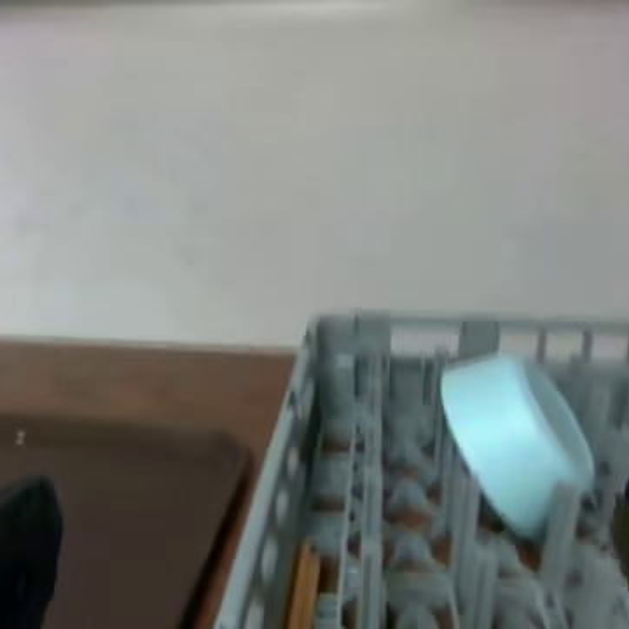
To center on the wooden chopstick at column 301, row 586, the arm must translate left.
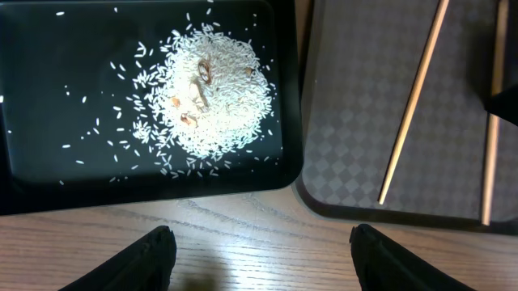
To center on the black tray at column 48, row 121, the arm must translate left.
